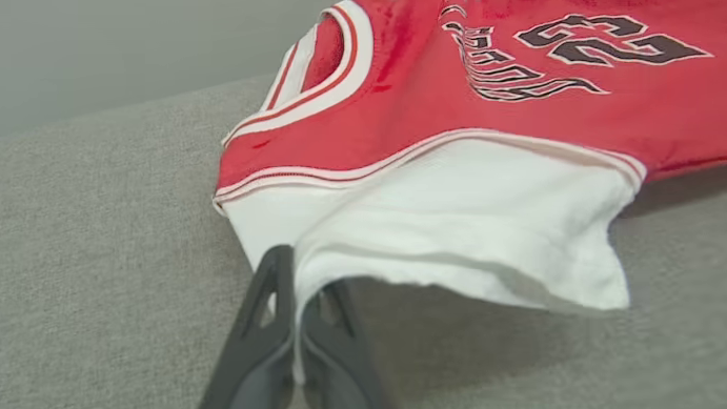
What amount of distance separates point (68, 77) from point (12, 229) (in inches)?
14.79

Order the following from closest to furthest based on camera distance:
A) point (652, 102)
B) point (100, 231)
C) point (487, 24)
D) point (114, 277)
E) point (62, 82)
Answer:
point (114, 277) < point (100, 231) < point (652, 102) < point (487, 24) < point (62, 82)

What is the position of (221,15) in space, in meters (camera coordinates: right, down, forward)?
(-0.155, -0.208, 0.549)

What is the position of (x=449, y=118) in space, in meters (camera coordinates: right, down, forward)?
(0.040, -0.041, 0.256)

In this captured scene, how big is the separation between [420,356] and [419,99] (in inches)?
5.37

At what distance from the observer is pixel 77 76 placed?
551mm

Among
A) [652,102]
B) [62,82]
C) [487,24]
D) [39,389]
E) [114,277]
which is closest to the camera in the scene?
[39,389]

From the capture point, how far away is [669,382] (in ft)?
0.594

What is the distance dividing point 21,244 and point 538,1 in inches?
15.52

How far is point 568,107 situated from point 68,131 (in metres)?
0.305

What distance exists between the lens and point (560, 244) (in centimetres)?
15.7

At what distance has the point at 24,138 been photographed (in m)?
0.327

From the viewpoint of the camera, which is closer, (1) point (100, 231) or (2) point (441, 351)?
(2) point (441, 351)

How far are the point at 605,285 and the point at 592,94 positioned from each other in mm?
158

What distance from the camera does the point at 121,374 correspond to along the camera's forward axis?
182mm

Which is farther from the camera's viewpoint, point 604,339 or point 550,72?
point 550,72

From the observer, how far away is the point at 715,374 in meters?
0.183

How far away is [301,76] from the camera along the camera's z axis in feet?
1.022

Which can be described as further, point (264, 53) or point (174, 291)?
point (264, 53)

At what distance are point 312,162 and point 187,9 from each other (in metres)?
0.395

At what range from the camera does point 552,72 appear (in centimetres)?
31.4

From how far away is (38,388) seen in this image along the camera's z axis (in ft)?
0.585

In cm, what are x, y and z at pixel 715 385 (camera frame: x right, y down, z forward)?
(11.4, 5.9, 18.0)
